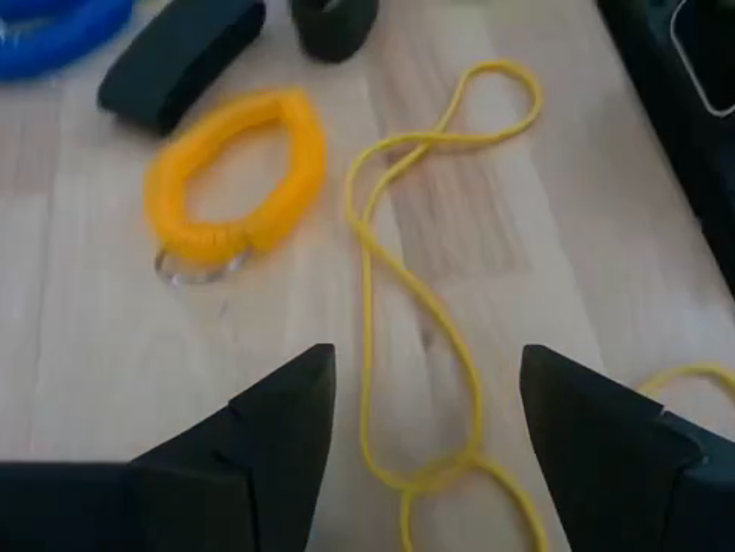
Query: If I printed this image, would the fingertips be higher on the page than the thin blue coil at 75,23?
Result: No.
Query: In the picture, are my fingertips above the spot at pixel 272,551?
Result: Yes.
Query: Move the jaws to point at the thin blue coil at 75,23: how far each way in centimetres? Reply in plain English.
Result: 10.4 cm to the left and 7.8 cm up, then it's aligned.
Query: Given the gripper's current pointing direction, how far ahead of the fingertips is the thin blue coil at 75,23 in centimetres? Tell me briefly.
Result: 7.2 cm in the pointing direction.
